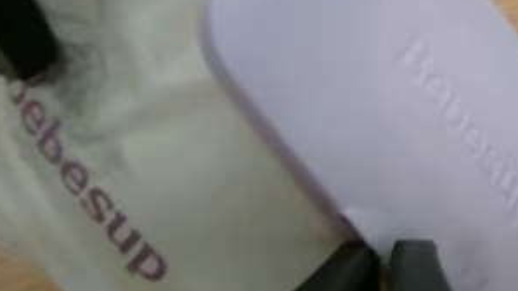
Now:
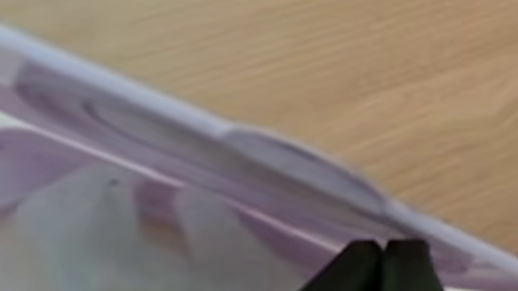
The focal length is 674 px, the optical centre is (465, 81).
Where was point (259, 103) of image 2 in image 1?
out of view
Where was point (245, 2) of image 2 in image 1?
out of view
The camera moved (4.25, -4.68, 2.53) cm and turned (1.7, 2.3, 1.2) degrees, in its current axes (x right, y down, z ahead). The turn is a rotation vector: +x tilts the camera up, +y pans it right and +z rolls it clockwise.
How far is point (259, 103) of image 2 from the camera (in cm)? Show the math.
Same point in image 1: out of view, so can't triangulate
Depth by eye ~ 24.8 cm
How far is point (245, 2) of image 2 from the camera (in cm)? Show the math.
Same point in image 1: out of view, so can't triangulate
Depth by eye ~ 26.5 cm
